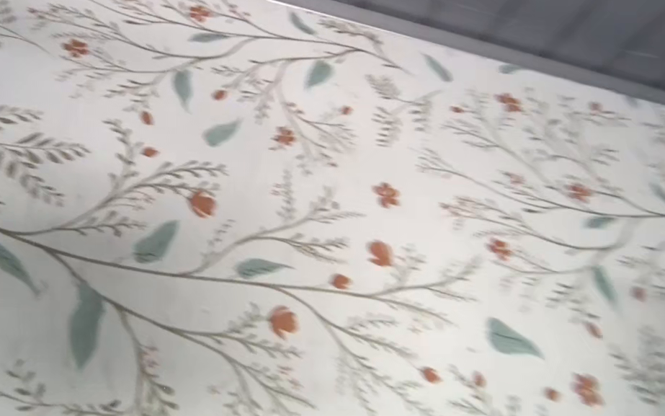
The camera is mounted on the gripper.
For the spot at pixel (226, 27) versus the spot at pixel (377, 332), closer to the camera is the spot at pixel (377, 332).
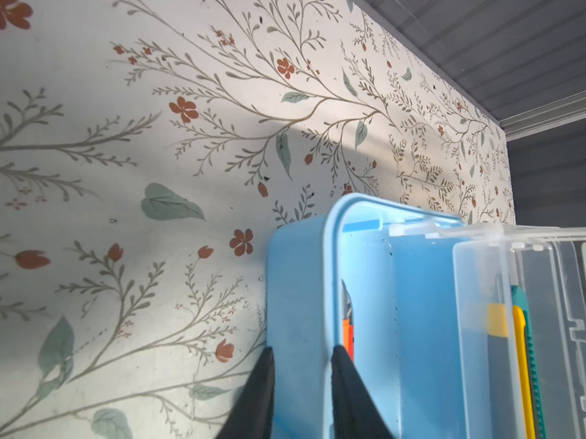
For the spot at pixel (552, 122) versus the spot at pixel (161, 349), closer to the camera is the spot at pixel (161, 349).
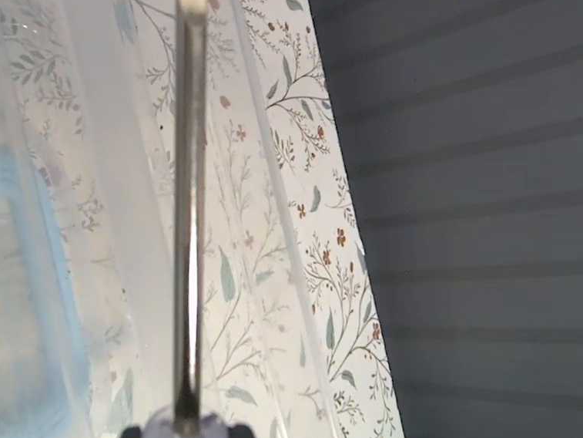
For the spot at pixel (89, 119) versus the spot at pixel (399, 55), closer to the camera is the spot at pixel (89, 119).
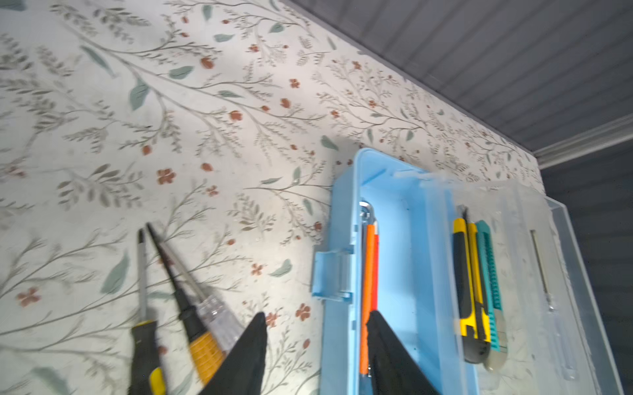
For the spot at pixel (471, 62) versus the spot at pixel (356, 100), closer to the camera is the spot at pixel (356, 100).
